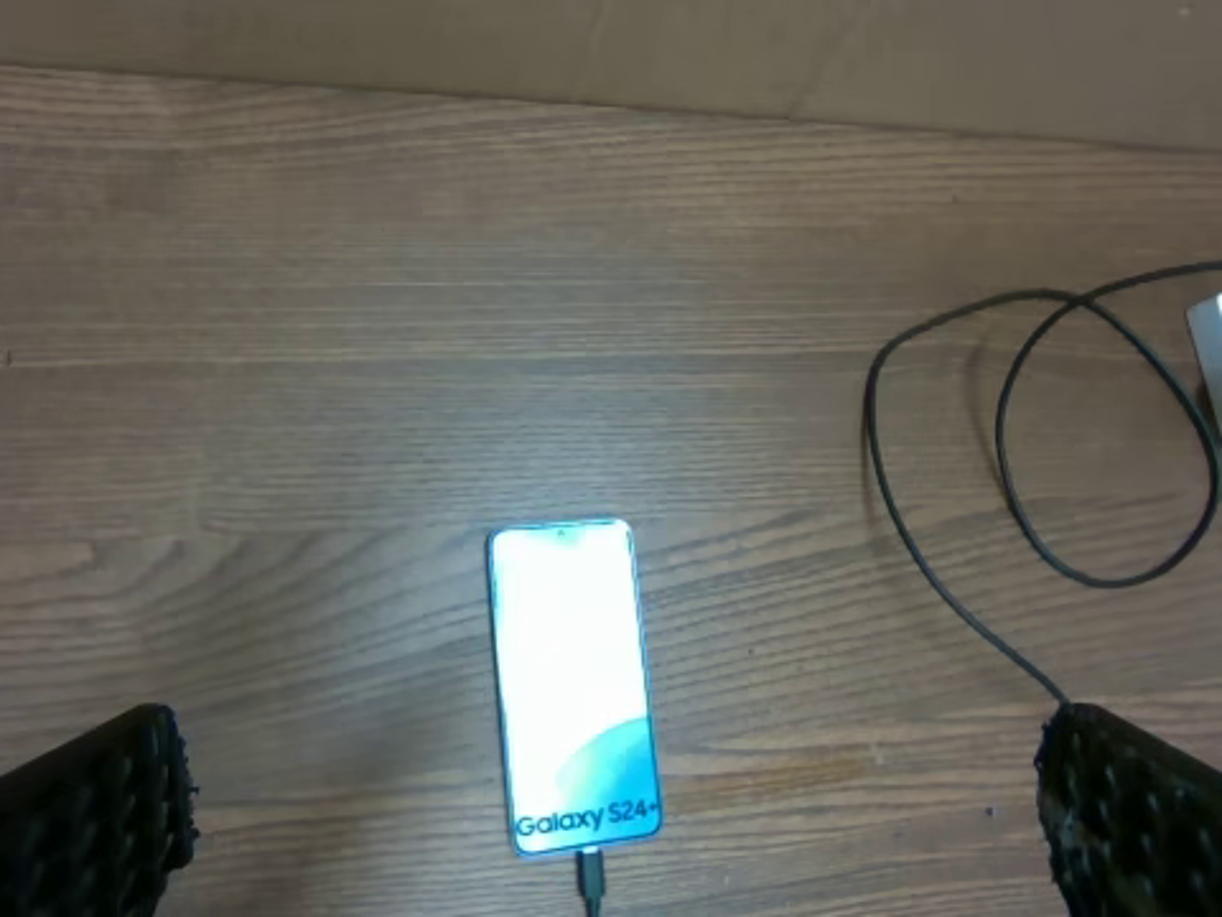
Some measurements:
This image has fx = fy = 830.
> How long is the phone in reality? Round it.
Around 0.16 metres, longest side.
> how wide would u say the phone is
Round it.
Around 0.08 metres, I'd say.
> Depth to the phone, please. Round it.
Roughly 0.42 metres.
